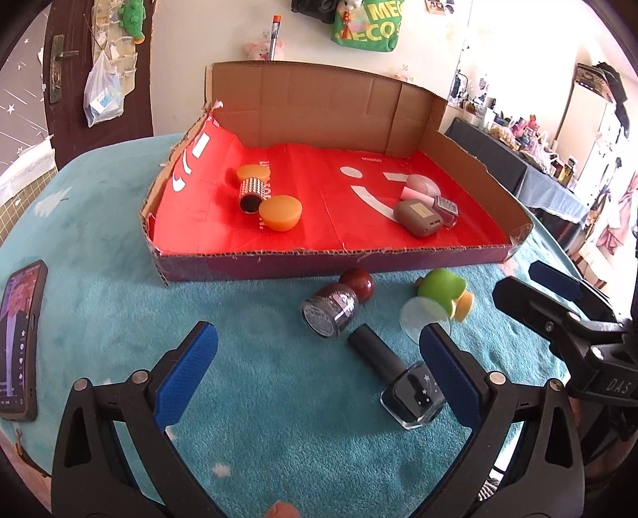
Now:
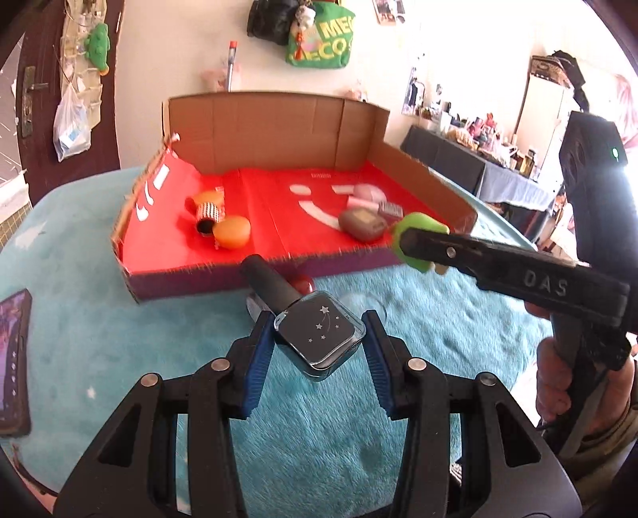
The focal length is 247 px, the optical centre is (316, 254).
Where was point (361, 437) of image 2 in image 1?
[404, 452]
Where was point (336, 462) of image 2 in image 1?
[376, 477]
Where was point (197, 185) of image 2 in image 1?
[240, 157]
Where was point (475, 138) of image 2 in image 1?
[517, 138]
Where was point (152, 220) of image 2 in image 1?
[189, 193]
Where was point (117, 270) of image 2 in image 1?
[146, 246]
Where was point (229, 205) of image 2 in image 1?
[275, 182]
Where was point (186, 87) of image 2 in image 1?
[228, 58]
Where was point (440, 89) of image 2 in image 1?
[483, 84]
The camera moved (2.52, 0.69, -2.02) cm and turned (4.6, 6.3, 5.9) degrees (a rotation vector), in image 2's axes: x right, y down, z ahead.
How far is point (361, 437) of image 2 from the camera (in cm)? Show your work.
Same point in image 1: (404, 452)
Lens distortion: too large to triangulate
Depth by eye ≈ 11.9 cm
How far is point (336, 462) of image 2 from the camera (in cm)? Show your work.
Same point in image 1: (376, 477)
Lens distortion: too large to triangulate
Depth by eye ≈ 10.5 cm
